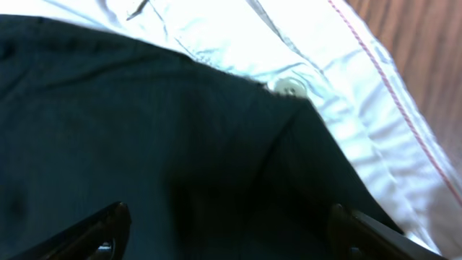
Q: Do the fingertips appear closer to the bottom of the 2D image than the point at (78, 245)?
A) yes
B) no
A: B
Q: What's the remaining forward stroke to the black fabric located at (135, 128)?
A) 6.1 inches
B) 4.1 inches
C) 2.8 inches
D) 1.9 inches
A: D
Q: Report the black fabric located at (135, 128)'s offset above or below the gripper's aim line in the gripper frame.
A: Up: 0.6 inches.
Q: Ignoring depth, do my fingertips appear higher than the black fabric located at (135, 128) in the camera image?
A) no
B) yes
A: A
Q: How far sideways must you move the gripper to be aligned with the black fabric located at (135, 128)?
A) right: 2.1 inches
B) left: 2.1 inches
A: B
